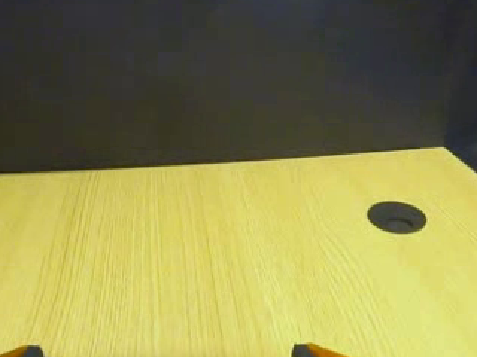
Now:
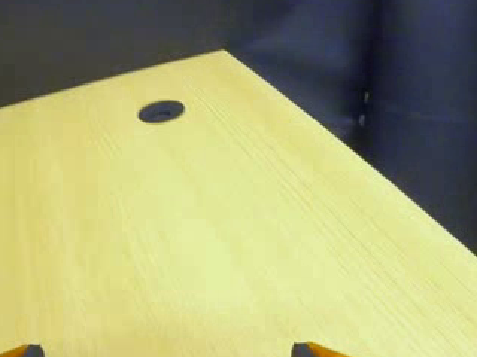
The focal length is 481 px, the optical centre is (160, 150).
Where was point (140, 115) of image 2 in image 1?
[370, 216]
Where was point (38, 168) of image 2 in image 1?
[248, 266]
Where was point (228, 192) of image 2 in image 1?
out of view
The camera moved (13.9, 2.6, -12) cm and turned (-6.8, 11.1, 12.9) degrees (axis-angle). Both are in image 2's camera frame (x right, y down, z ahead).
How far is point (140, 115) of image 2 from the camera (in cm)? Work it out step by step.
Match in image 1: (370, 216)
Lens distortion: too large to triangulate
Depth ≈ 54.2 cm
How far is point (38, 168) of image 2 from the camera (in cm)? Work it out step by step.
Match in image 1: (248, 266)
Lens distortion: too large to triangulate
Depth ≈ 48.1 cm
